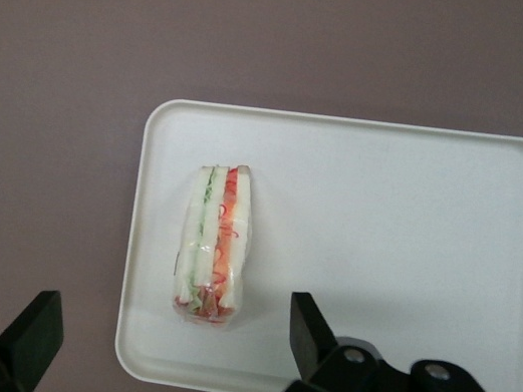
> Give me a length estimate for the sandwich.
137 mm
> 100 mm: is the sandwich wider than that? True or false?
false
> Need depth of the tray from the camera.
357 mm
